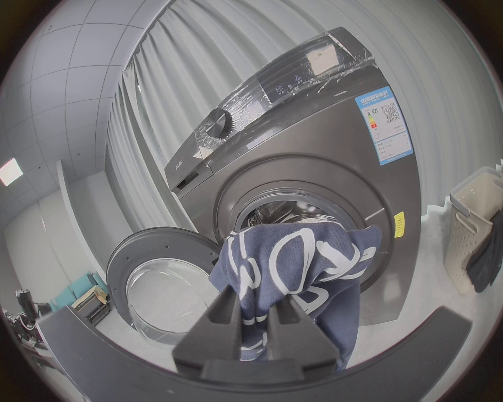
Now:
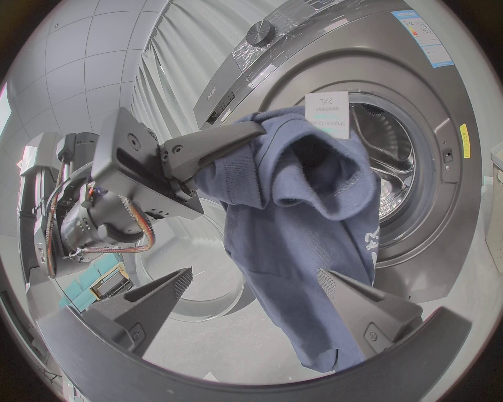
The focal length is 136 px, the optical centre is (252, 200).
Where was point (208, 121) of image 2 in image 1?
[178, 186]
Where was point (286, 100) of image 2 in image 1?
[239, 189]
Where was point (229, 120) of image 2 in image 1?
[193, 194]
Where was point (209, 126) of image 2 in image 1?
[178, 190]
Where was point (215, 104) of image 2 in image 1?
[182, 175]
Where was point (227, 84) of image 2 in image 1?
[191, 164]
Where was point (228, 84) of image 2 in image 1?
[192, 165]
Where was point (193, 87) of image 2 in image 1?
[168, 117]
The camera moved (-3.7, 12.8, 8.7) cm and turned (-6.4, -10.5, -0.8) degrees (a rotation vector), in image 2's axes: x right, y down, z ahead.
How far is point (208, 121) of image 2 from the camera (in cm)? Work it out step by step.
In image 1: (178, 186)
Lens distortion: too large to triangulate
Estimated depth: about 33.1 cm
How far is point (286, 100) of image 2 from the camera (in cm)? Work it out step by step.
In image 1: (239, 189)
Lens distortion: too large to triangulate
Estimated depth: about 21.7 cm
